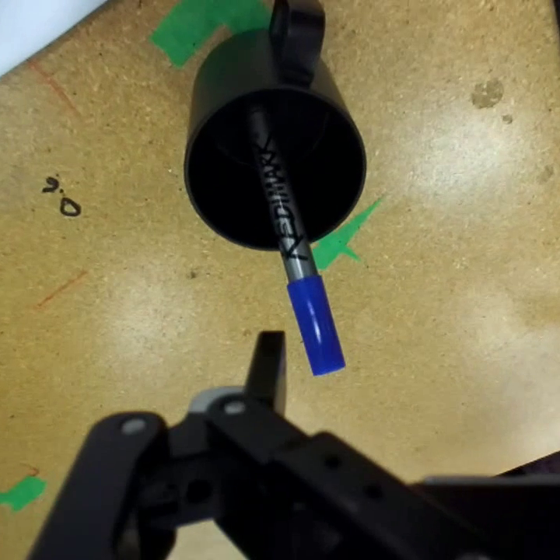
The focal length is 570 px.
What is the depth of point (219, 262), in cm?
40.5
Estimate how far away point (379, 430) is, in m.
0.556
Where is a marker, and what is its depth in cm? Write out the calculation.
Pixel: (308, 296)
Edge pixels: (255, 105), (329, 372)
Size in pixels = sqrt((329 - 255)^2 + (372 - 105)^2) = 277 px
Actual size: about 12.8 cm
Distance from the camera = focal length * actual size / size in pixels = 570 * 12.8 / 277 = 26.3 cm
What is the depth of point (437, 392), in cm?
53.2
